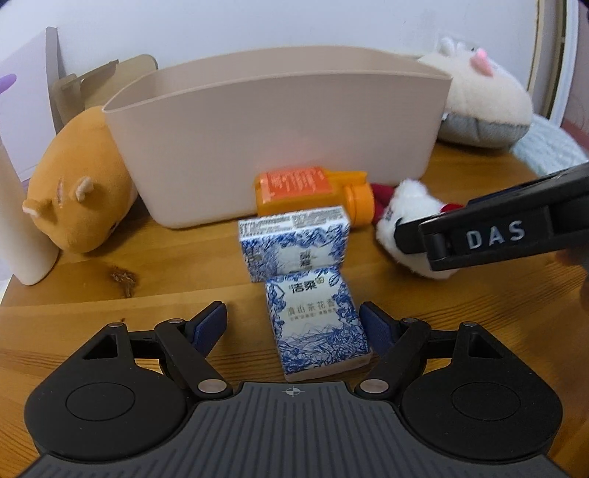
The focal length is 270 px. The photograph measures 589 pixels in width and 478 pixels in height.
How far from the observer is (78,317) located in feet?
0.552

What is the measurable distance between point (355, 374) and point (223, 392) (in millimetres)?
95

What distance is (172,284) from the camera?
0.630ft

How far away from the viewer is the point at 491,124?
269 mm

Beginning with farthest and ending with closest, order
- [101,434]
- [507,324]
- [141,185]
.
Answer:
[141,185] > [507,324] > [101,434]

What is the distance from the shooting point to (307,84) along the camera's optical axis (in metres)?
0.152

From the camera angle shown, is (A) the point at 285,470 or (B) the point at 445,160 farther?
(B) the point at 445,160

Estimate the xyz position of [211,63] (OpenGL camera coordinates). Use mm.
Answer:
(-105, 228, -285)

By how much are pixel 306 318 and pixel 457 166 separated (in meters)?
0.296

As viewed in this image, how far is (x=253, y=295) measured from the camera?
184 mm

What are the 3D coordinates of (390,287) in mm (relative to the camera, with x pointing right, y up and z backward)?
(67, -30, -182)

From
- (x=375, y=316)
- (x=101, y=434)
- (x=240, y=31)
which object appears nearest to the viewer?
(x=101, y=434)

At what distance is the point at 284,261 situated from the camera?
0.571ft

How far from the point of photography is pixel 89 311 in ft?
0.568

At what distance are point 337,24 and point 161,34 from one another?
32.2 centimetres

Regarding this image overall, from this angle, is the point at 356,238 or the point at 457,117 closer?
the point at 356,238

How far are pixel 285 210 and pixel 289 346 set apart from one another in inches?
3.37

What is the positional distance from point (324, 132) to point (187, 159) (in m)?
0.097

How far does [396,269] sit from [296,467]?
17.3 centimetres

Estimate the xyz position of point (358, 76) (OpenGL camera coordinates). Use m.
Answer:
(0.042, 0.110, -0.155)

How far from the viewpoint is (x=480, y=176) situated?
0.291m

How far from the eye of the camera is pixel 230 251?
8.36 inches

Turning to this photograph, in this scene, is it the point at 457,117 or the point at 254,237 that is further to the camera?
the point at 457,117
